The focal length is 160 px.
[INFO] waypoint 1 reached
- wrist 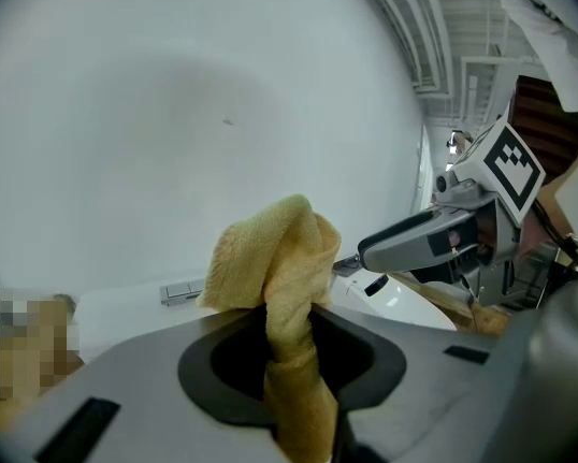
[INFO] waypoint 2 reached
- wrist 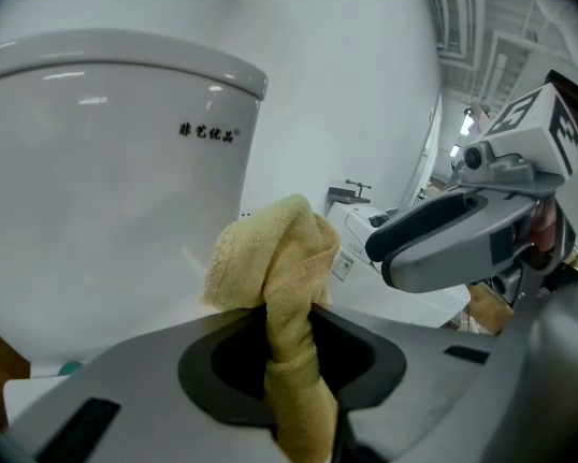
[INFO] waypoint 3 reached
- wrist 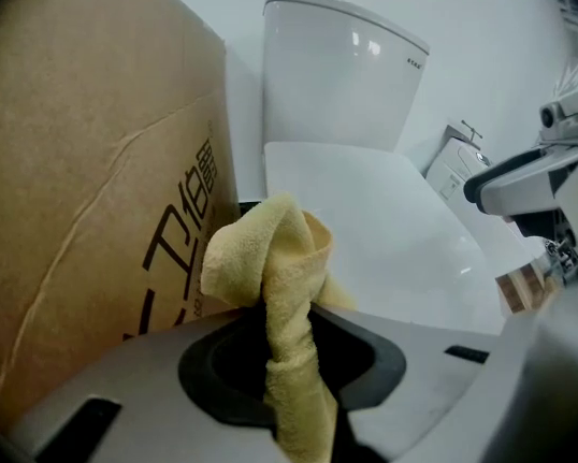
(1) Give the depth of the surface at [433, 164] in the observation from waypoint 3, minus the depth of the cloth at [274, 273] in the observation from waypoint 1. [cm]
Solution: 53.8cm
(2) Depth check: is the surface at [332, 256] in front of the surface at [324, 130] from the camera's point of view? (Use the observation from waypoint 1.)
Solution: yep
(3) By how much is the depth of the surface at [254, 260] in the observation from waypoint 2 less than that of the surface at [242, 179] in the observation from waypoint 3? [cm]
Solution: 51.7cm
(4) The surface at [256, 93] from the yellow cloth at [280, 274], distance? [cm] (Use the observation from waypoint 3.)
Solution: 52.1cm
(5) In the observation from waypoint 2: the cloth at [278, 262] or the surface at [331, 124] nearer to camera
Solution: the cloth at [278, 262]
